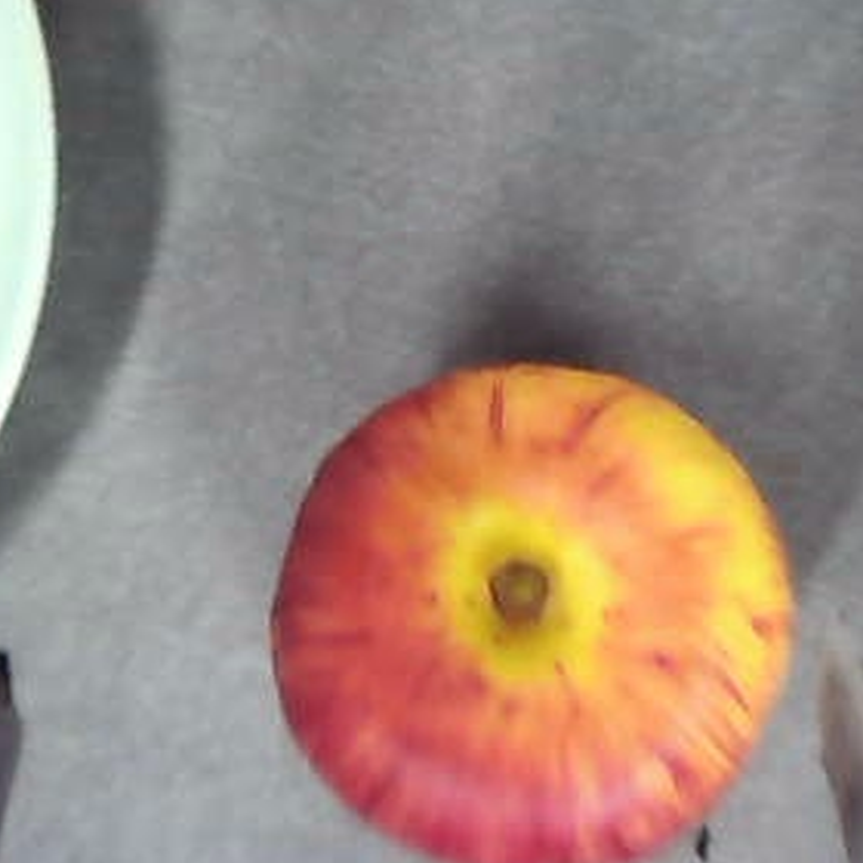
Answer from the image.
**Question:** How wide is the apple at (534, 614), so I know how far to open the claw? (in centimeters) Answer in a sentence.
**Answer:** Edge to edge, the apple at (534, 614) spans 6.5 cm.

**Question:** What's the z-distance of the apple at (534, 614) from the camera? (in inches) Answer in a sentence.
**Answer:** The depth of the apple at (534, 614) is 6.9 in.

